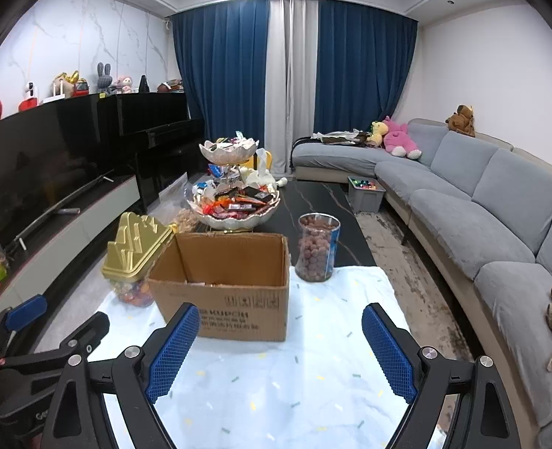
viewer distance to the point at (431,232): 0.96 metres
depth to the point at (259,115): 2.48 metres
the point at (243,209) distance to camera: 0.64 metres
